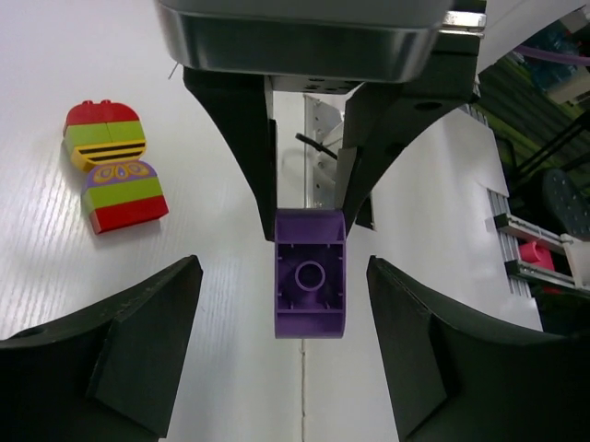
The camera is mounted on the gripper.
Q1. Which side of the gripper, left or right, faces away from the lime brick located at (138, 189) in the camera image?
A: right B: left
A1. A

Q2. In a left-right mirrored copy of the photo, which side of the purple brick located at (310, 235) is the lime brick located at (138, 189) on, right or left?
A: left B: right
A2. B

